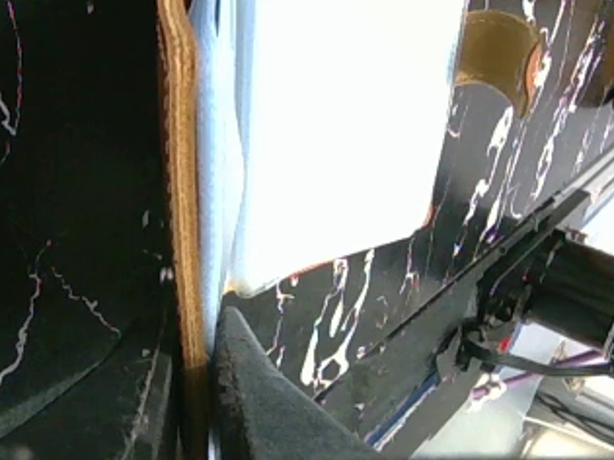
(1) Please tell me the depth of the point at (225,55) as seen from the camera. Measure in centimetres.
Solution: It's 15.3 centimetres away.
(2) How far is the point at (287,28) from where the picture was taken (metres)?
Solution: The depth is 0.157 metres.
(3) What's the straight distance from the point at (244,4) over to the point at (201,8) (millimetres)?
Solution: 14 millimetres
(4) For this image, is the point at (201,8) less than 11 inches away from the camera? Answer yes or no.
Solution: Yes
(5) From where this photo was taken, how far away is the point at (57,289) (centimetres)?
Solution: Approximately 15.5 centimetres.
